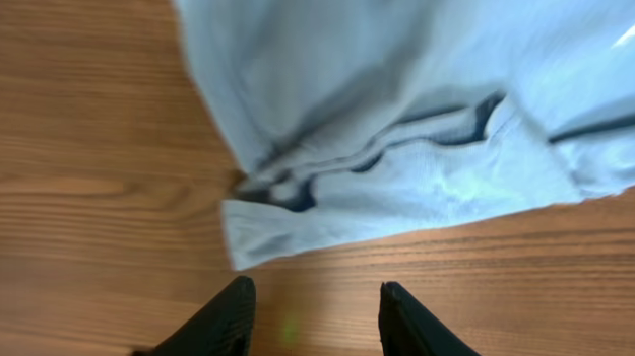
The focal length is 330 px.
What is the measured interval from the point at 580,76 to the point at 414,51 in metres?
0.080

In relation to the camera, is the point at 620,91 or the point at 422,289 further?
the point at 422,289

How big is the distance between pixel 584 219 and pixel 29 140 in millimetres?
349

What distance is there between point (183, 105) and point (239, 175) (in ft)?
0.170

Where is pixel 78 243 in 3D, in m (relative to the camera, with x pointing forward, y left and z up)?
(0.256, 0.186, -0.051)

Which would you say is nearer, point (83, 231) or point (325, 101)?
point (325, 101)

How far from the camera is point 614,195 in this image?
0.187m

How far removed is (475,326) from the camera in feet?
0.846

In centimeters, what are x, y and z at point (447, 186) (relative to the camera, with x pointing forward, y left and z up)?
(19.4, -7.7, -0.5)

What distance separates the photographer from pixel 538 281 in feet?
0.746

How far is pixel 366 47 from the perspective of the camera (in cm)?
15.9

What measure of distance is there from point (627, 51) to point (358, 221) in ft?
0.519

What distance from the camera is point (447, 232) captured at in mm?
213

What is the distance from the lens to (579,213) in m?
0.195

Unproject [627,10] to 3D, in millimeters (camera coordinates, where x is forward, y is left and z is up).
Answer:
(140, -133, 72)

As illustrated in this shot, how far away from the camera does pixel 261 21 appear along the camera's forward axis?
0.158 m

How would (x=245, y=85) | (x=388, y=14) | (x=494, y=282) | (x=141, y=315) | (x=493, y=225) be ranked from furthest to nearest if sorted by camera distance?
(x=141, y=315) > (x=494, y=282) > (x=493, y=225) > (x=245, y=85) > (x=388, y=14)

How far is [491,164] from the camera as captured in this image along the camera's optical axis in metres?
0.184

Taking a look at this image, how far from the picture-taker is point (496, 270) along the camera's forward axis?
0.226 meters

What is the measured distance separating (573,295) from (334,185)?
19.0 centimetres

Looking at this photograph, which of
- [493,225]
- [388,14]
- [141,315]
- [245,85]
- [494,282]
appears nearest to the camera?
[388,14]

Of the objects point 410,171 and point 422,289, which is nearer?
point 410,171

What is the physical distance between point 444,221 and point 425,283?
0.192ft
